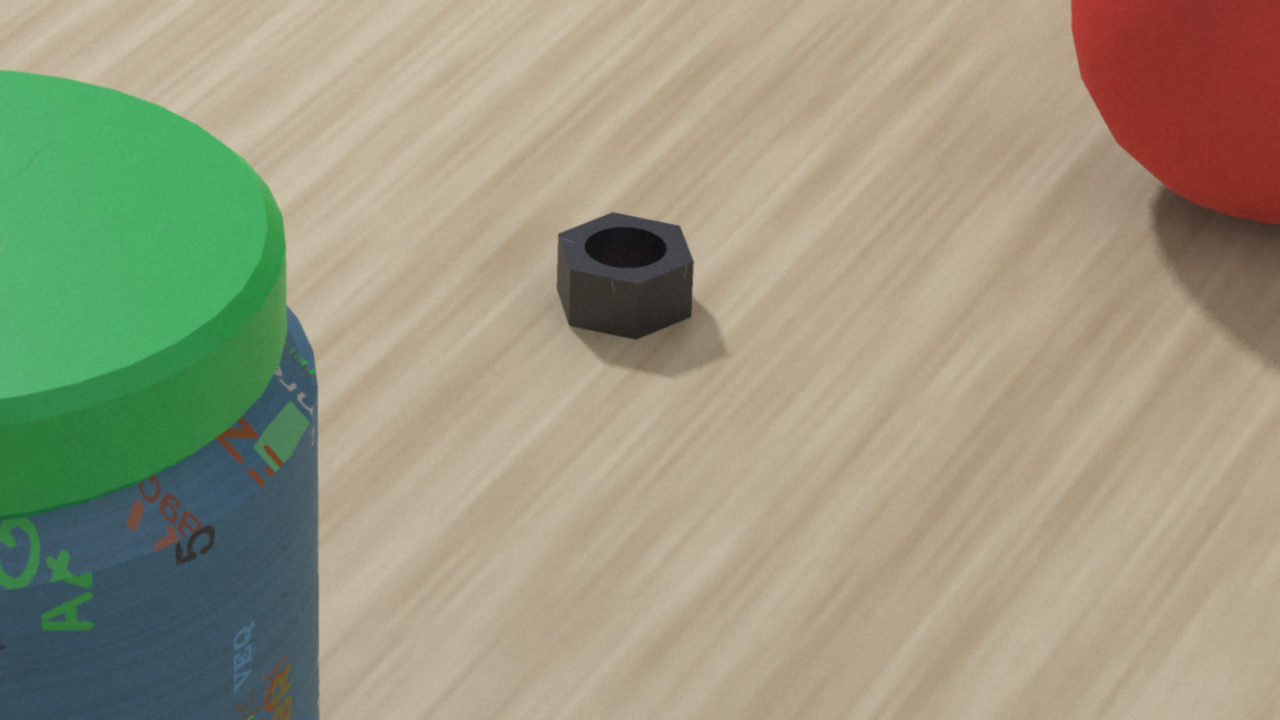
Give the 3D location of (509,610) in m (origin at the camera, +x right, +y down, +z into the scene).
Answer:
(-0.018, 0.035, 0.643)

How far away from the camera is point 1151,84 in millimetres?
715

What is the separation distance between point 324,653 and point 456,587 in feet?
0.08

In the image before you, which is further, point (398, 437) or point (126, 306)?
point (398, 437)

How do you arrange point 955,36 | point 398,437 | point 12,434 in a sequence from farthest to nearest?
point 955,36 → point 398,437 → point 12,434

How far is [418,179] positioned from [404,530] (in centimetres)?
10.3

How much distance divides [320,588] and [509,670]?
33 millimetres

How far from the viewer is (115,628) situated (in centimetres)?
48.8

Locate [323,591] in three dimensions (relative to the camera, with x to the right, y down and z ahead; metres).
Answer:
(-0.044, 0.032, 0.645)

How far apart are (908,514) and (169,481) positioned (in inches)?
7.78

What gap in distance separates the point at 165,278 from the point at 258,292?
10 mm

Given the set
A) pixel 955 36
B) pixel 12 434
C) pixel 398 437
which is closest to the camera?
pixel 12 434

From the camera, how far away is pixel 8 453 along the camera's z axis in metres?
0.47

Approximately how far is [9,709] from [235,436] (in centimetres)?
3.8

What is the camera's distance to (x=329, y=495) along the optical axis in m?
0.67

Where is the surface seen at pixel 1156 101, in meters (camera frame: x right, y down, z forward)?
(0.080, -0.040, 0.715)

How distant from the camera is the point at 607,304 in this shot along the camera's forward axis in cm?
70.4

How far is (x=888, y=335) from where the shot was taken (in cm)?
71.0

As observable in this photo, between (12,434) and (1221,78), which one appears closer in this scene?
(12,434)

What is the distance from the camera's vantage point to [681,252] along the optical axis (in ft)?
2.33

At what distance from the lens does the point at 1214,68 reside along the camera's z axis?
0.71 meters

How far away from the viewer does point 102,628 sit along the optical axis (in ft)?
1.60

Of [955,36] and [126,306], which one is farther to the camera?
[955,36]
